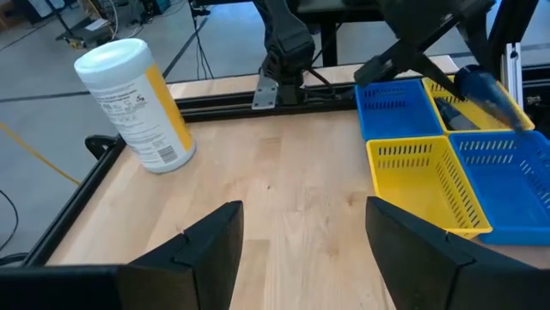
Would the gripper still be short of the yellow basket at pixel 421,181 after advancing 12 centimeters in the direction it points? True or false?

True.

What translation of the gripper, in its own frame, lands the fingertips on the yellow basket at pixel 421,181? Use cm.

Right 20.2 centimeters; down 11.6 centimeters; forward 27.6 centimeters.

